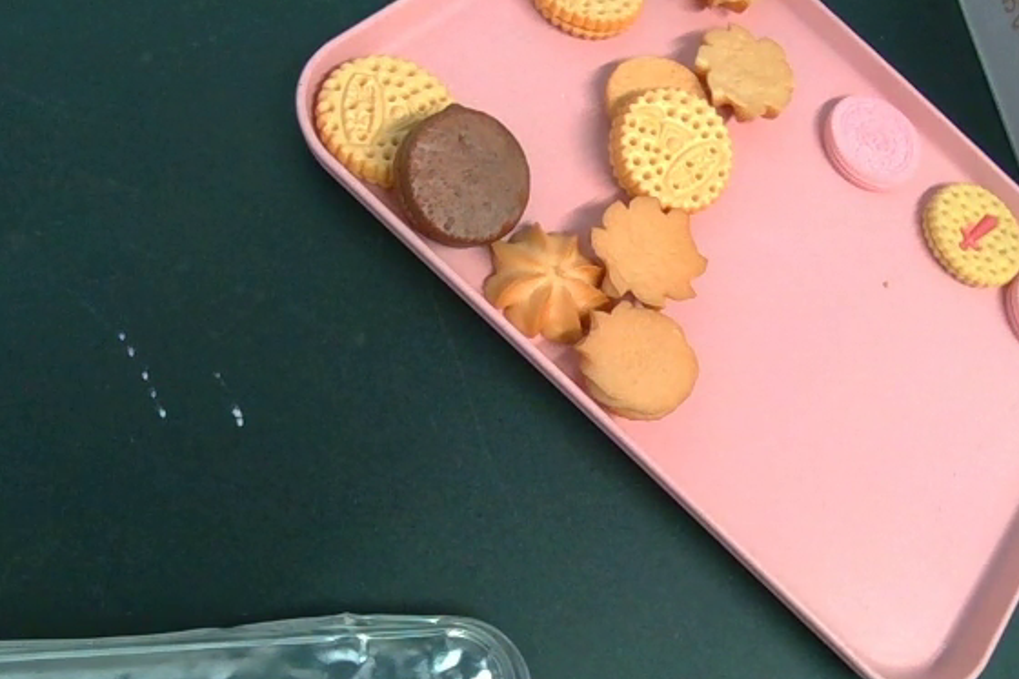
(1) Which way should the camera pan to bring the pink tray near column 872, row 450 to the centre of the view, left or right?
A: left
B: right
Solution: B
(2) To centre the pink tray near column 872, row 450 in the shot, which way should the camera pan, right or left?
A: left
B: right
Solution: B
